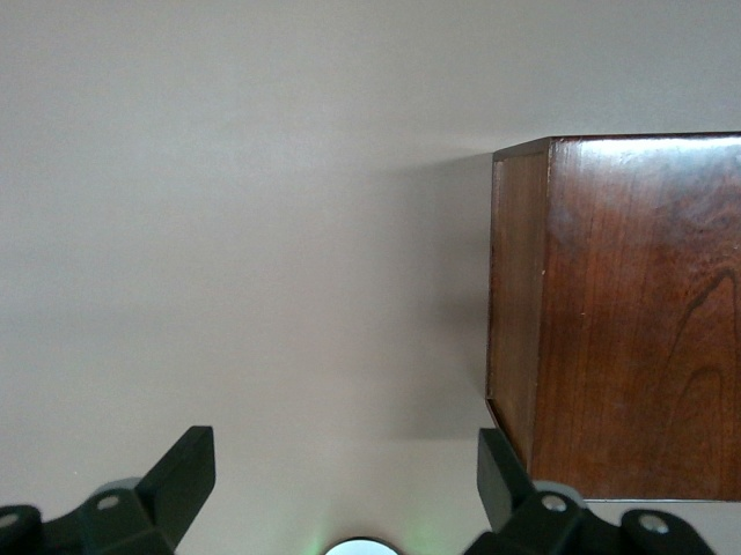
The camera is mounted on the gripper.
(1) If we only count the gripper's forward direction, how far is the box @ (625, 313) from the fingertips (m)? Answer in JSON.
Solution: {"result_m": 0.232}
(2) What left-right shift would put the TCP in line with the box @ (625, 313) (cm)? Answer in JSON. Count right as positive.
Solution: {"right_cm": 23.2}
